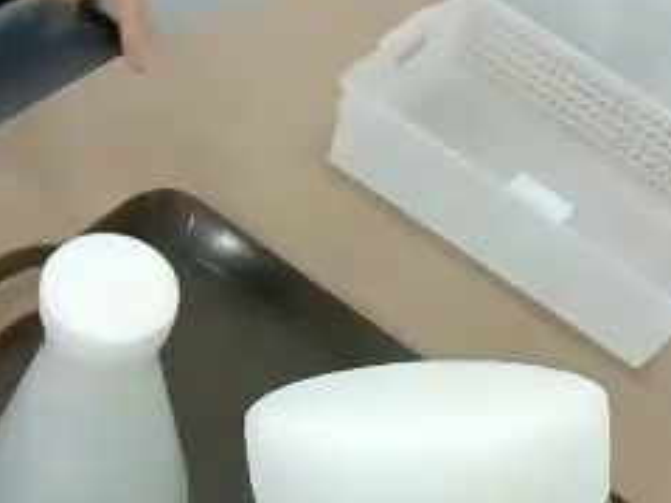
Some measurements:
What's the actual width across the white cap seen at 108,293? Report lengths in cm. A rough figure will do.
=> It's about 5 cm across.
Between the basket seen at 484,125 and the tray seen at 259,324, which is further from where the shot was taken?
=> The basket, I'd say.
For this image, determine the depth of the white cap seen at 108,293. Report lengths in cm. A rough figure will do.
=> Around 37 cm.
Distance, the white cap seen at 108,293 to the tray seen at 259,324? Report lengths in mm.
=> roughly 237 mm
